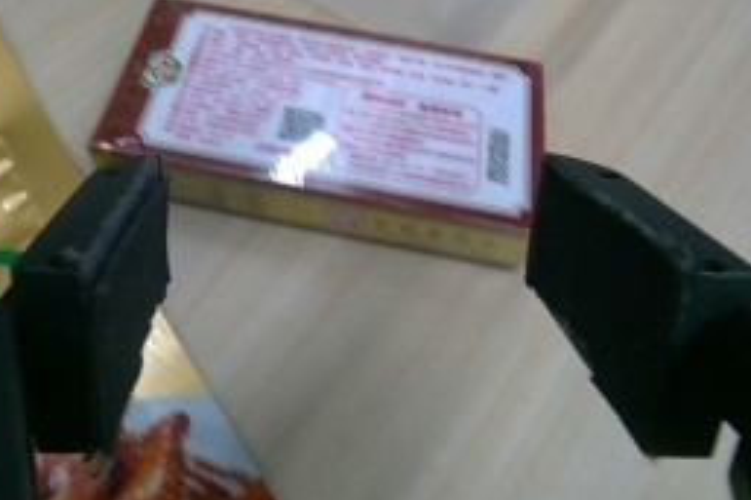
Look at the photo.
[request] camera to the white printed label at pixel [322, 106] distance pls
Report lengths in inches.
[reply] 7 inches.
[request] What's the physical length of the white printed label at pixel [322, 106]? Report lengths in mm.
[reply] 103 millimetres.
